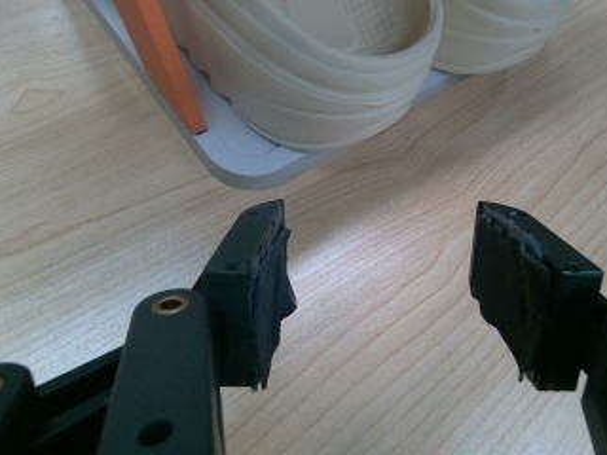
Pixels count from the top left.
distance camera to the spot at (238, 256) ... 8 centimetres
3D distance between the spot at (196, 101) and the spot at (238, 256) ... 11 centimetres
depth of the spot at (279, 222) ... 10 centimetres
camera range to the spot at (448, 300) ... 17 centimetres
